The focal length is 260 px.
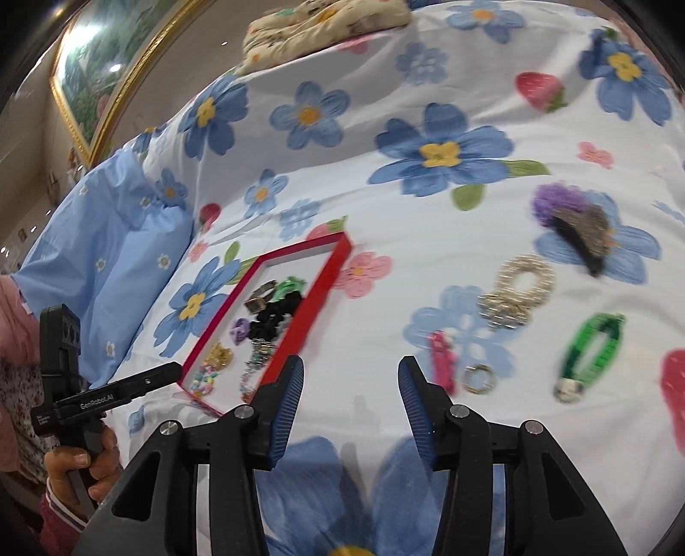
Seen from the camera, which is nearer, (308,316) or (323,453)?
(323,453)

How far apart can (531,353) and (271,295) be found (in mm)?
351

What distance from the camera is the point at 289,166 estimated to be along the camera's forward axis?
573 millimetres

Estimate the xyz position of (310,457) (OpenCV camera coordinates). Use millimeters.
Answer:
(-27, 118, 163)

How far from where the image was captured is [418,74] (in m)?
0.388

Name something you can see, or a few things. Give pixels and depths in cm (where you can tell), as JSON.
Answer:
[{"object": "pale beaded hair tie", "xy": [516, 293]}, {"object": "flowered bedsheet", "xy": [428, 223], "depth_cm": 33.4}, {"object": "pink hair clip", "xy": [443, 357], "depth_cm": 20.4}, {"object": "small metal ring", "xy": [478, 379]}]

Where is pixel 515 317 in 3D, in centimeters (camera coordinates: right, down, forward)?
(14.6, 2.1, 19.7)

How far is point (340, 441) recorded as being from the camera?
0.559ft

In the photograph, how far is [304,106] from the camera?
472mm

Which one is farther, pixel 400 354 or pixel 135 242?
pixel 135 242

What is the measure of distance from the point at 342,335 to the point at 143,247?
0.756 metres

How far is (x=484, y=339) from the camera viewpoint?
0.202 meters

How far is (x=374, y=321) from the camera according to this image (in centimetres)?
27.2

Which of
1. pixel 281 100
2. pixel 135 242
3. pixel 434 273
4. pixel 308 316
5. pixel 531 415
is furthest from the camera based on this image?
pixel 135 242

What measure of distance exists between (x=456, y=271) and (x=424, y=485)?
0.684 feet

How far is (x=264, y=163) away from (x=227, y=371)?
0.503 metres

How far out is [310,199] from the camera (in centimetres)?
53.8

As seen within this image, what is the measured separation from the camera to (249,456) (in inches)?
2.46
